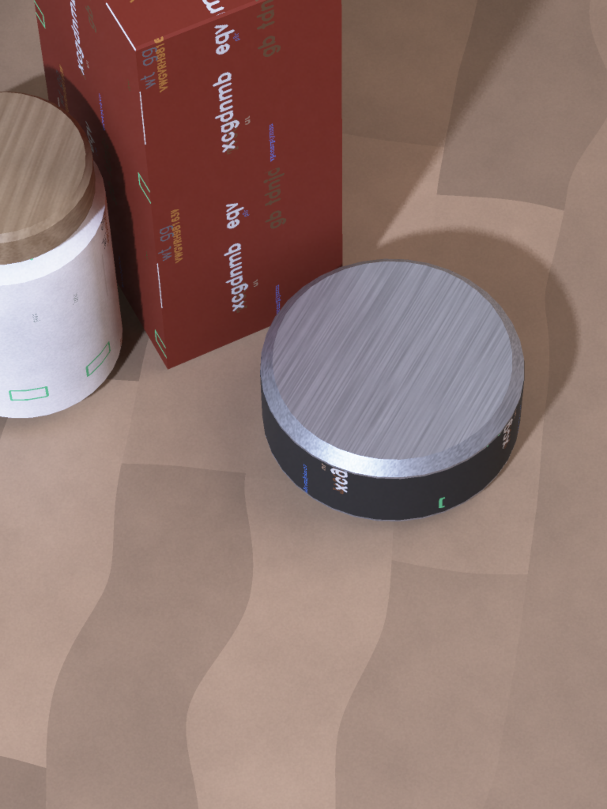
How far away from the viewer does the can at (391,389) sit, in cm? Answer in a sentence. The camera is separated from the can at (391,389) by 84.8 cm.
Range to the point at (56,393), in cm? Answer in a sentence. The camera sees the point at (56,393) at a depth of 87.1 cm.
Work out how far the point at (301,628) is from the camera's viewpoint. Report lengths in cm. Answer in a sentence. From the lens, the point at (301,628) is about 84.1 cm away.
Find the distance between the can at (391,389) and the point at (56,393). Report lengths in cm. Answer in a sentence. The segment joining the can at (391,389) and the point at (56,393) has a length of 11.1 cm.
